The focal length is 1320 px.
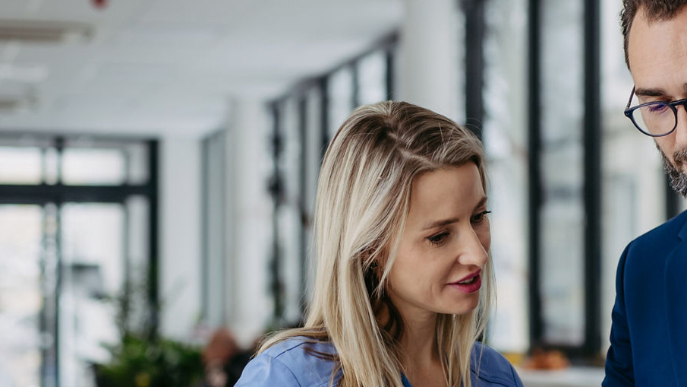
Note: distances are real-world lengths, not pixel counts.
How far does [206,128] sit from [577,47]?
743cm

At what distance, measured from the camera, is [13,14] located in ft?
26.9

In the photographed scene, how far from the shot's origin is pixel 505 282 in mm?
7440

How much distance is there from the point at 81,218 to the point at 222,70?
14.7 ft

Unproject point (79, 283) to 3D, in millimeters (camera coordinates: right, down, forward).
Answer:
(-2776, 948, 14057)

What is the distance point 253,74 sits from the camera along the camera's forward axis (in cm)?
1047

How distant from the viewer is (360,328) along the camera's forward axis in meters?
1.60

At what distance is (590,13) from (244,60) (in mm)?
4033

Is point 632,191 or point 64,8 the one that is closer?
point 632,191

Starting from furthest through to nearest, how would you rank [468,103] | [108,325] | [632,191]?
1. [108,325]
2. [468,103]
3. [632,191]

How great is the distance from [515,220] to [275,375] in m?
5.83

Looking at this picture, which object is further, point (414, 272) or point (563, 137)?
point (563, 137)

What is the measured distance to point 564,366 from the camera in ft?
19.6

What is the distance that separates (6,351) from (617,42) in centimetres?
938

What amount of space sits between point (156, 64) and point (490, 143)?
341cm

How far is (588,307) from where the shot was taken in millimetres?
6368

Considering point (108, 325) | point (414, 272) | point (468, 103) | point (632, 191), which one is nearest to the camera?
point (414, 272)

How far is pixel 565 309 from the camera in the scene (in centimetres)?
672

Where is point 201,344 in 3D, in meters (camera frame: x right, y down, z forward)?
(-1.15, 1.22, 10.74)

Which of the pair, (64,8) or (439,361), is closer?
(439,361)

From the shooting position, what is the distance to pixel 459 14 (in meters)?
7.84

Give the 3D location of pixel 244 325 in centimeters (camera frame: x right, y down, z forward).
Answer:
(-85, 115, 1149)

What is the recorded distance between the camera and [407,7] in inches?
297
